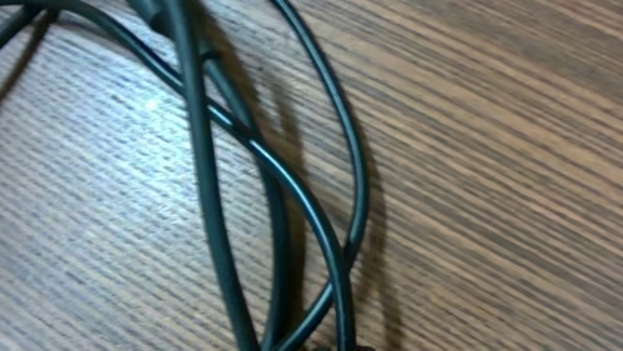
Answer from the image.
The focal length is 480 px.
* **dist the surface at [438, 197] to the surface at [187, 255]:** 2 inches
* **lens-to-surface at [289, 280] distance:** 4 inches
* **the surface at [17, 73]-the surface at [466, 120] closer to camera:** the surface at [466, 120]
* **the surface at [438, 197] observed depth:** 4 inches
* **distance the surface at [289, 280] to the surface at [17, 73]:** 3 inches
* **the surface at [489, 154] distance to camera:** 4 inches
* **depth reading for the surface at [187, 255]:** 4 inches
